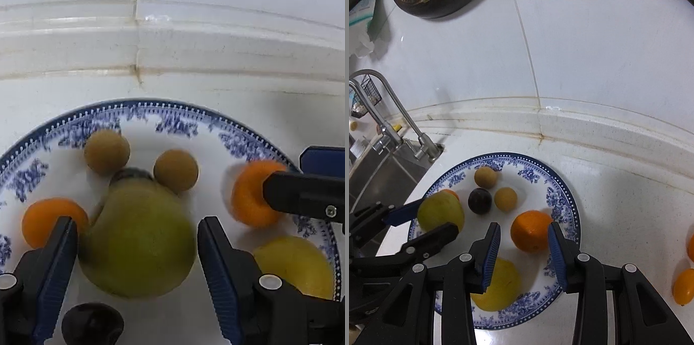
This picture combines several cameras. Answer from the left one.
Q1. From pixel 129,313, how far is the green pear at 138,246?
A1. Around 6.3 cm.

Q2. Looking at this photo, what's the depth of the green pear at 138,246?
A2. 9.9 cm, roughly.

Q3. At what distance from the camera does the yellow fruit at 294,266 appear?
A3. I'd say 12.8 cm.

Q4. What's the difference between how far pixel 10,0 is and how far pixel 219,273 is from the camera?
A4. Roughly 10.2 cm farther from the camera.

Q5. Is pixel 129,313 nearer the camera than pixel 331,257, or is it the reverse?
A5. Pixel 129,313 is closer to the camera.

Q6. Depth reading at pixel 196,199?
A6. Somewhere near 19.0 cm.

